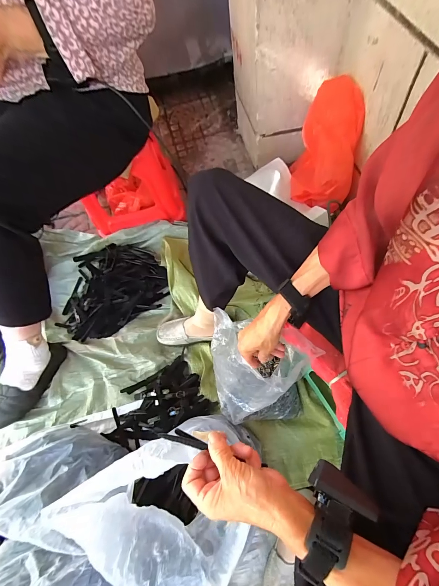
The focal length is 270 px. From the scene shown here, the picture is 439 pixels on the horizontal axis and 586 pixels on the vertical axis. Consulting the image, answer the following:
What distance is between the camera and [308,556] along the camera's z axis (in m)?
0.18

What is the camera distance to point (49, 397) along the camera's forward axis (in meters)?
0.74

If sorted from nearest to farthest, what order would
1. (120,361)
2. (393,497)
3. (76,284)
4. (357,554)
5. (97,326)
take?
(357,554)
(393,497)
(120,361)
(97,326)
(76,284)

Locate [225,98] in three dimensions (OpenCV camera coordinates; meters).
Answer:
(0.056, -0.756, 1.291)

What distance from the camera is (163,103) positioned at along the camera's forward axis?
4.273 feet

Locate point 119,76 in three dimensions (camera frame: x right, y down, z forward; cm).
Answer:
(-18.1, -40.3, 66.4)

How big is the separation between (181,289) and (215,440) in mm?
555

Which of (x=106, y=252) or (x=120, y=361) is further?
(x=106, y=252)

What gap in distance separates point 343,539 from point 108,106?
808 millimetres

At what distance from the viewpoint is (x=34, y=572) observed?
16.66 inches

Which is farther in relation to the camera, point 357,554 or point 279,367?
point 279,367

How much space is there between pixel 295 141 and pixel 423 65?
0.44 meters

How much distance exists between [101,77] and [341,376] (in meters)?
0.72

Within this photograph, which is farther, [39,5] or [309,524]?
[39,5]

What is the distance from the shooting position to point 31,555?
1.460 feet

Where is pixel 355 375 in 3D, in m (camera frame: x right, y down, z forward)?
(0.182, 0.113, 0.313)

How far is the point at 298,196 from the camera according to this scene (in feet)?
2.53

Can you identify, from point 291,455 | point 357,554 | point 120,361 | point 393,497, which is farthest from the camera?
point 120,361

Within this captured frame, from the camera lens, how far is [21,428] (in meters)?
0.70

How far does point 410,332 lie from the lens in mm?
235

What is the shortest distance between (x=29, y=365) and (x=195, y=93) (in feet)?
3.92

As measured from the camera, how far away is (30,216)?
67.4 cm

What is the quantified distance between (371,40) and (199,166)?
61.7 cm
